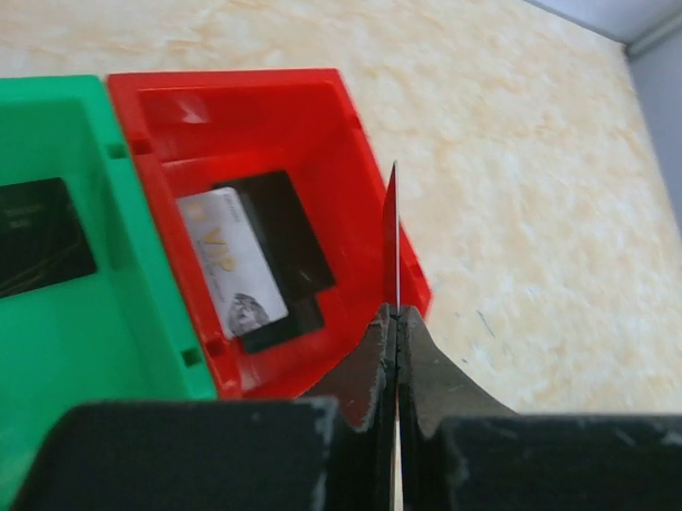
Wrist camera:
[INFO] sensor-to-point (612, 228) distance (inches): 19.4
[INFO] point (383, 117) to point (530, 30) dist (inches): 10.9
[INFO] foreground pick, point (642, 80) vs point (165, 122): point (165, 122)
[INFO] camera depth of point (530, 30) (inches): 20.9
[INFO] viewer distance to point (146, 213) (inches): 8.2
[INFO] point (584, 278) or point (383, 117) in front: point (383, 117)
[INFO] point (642, 80) → point (584, 278) length (inches): 16.2
